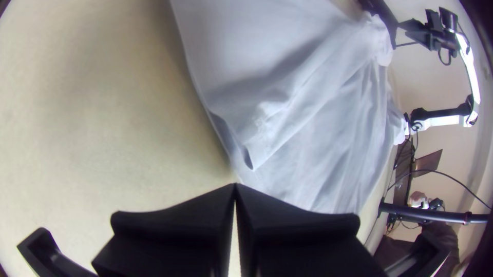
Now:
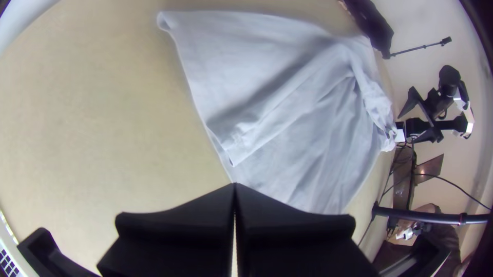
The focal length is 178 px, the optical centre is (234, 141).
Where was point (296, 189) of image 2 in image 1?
[320, 193]
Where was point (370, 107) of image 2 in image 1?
[384, 98]
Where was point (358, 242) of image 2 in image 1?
[364, 241]
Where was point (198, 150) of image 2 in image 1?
[199, 148]
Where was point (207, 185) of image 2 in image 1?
hidden
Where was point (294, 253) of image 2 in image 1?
on the gripper
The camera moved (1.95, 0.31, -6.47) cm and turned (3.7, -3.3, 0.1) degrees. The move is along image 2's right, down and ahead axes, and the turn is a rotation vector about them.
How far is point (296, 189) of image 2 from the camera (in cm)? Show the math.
Match in image 1: (320, 193)
Lens distortion: too large to triangulate
Depth ≈ 22.9 cm
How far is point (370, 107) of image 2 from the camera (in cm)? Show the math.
Match in image 1: (384, 98)
Lens distortion: too large to triangulate
Depth ≈ 32.8 cm
